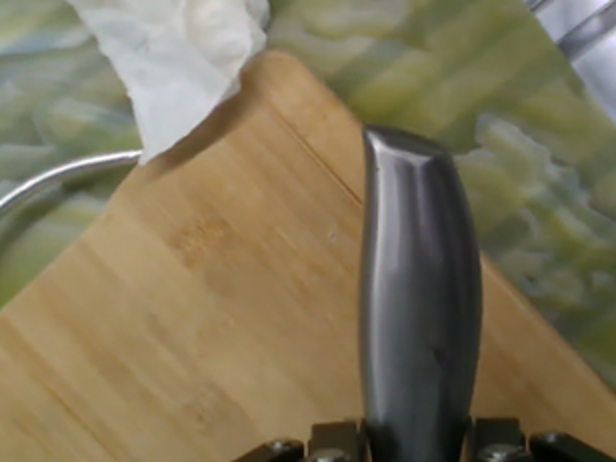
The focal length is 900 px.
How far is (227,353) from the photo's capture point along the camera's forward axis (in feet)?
1.07

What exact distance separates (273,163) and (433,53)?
7.0cm

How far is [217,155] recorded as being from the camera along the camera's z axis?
1.049ft

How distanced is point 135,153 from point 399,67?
3.88 inches

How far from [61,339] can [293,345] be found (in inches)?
3.20

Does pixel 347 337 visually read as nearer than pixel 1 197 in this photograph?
Yes

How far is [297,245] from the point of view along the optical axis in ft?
1.04

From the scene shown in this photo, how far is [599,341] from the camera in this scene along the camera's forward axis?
32.0cm

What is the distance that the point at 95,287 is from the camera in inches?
13.01

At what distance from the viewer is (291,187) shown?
1.039 ft

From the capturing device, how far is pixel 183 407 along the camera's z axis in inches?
12.95

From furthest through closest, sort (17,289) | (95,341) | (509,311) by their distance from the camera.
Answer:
(17,289) > (95,341) > (509,311)

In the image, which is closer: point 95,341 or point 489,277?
point 489,277

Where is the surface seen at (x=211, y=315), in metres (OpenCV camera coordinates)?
(-0.033, 0.029, 0.325)

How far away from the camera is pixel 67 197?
34.8 centimetres

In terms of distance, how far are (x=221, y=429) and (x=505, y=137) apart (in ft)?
0.47

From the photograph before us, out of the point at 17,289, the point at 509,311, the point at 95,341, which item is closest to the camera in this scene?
the point at 509,311

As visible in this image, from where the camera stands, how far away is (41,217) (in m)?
0.35

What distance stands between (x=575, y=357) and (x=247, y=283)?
0.385ft

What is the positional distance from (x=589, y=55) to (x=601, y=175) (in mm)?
44

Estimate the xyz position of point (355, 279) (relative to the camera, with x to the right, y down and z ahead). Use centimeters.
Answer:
(1.6, 1.7, 31.6)

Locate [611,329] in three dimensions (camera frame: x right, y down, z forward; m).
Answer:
(0.110, 0.036, 0.319)

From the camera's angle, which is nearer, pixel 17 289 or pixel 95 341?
pixel 95 341
